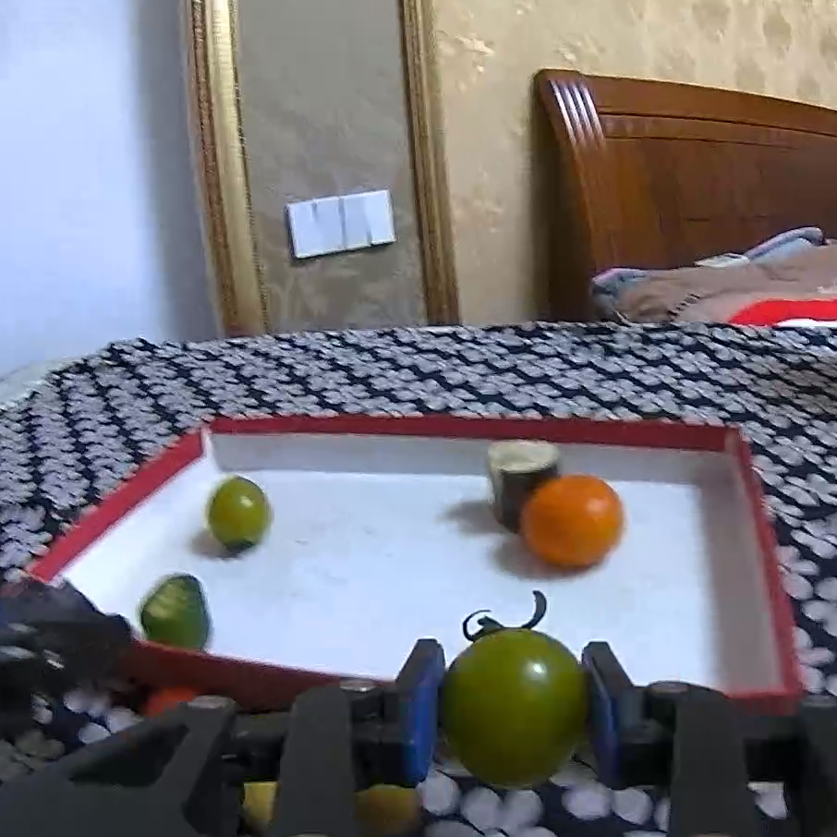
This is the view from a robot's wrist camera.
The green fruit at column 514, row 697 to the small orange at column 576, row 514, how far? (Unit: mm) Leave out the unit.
174
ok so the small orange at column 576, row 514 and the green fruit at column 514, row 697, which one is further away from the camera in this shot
small orange
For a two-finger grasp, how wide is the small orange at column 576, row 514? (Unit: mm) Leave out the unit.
45
